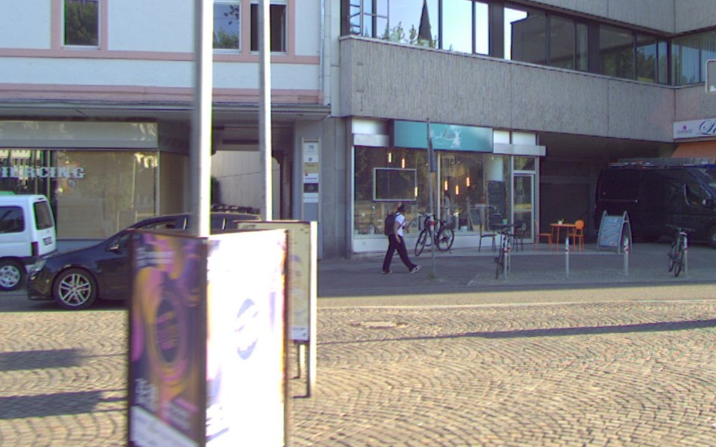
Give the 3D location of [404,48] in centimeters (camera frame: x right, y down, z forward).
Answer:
(123, -456, 1978)

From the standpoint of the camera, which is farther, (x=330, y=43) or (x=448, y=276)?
(x=330, y=43)

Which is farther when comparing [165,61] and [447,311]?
[165,61]

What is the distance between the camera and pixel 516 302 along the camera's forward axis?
11453 mm

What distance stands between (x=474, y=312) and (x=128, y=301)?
5.64 metres

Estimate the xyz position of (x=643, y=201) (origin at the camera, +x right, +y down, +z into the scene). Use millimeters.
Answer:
(9408, -733, 24621)

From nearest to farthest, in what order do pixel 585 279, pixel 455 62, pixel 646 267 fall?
pixel 585 279 → pixel 646 267 → pixel 455 62

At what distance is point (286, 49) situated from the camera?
19.1 m

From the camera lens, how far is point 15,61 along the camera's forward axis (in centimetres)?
1791

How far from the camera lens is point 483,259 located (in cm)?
1864

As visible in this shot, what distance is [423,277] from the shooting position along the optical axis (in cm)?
1565

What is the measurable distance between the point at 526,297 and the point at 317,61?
371 inches

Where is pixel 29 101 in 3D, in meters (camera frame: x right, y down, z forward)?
(-7.56, -2.70, 16.58)

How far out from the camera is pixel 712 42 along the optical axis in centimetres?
2709

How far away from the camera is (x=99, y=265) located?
11.2m

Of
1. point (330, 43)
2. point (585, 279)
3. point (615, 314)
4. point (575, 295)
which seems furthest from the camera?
point (330, 43)

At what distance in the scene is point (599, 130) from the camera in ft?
81.0

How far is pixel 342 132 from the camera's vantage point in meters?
19.3

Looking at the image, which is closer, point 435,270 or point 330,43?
point 435,270

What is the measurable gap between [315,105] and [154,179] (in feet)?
15.0

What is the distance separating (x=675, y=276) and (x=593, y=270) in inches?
69.6

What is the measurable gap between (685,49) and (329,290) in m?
20.6

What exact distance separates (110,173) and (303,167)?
4863 millimetres
